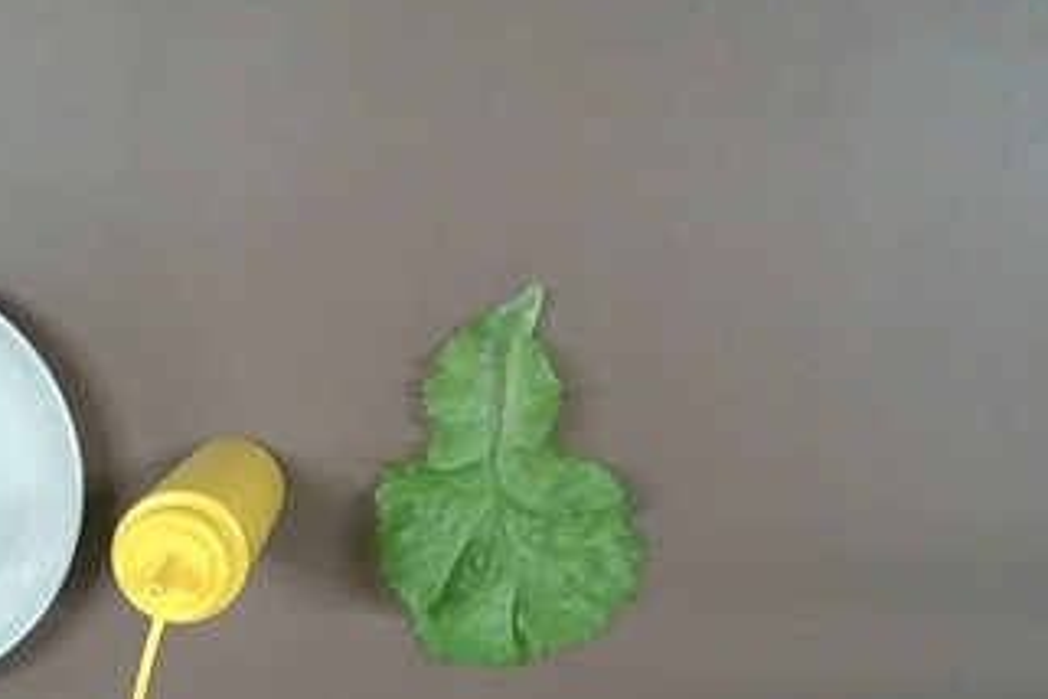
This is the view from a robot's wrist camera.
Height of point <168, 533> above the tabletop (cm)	15.1
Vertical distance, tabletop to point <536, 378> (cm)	1.8
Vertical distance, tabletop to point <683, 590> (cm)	0.0
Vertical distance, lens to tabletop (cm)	56.7
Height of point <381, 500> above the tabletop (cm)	1.7
